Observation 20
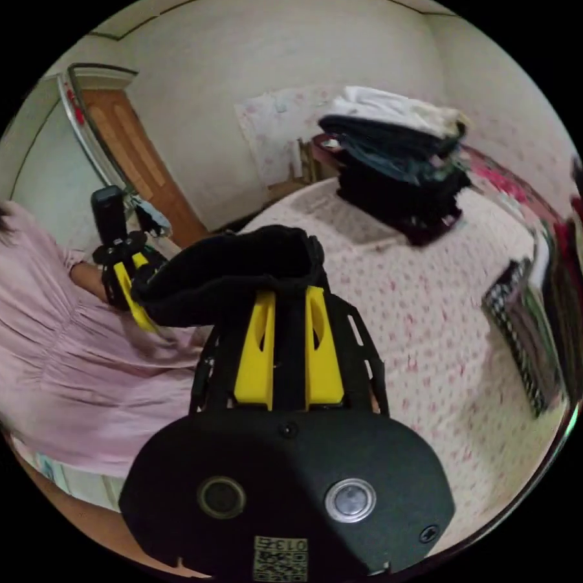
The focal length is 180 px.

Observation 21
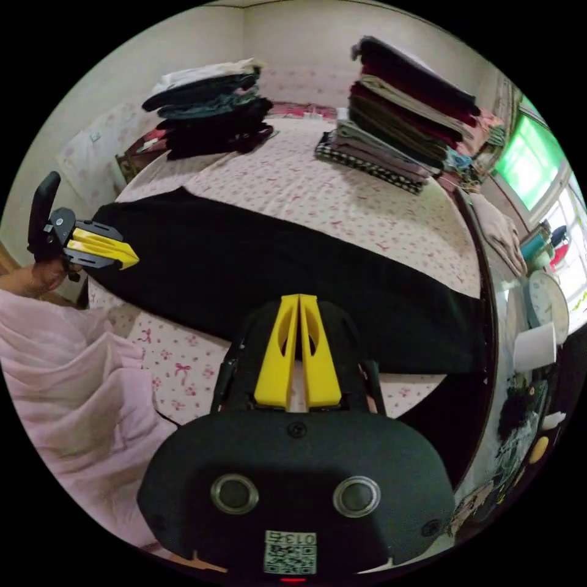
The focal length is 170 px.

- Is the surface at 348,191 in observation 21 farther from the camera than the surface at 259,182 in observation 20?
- No
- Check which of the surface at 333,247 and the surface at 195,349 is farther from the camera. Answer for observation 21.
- The surface at 333,247
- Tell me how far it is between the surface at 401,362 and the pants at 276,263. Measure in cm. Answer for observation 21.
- Roughly 33 cm
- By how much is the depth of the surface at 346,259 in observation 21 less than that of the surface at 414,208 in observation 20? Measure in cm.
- 13 cm
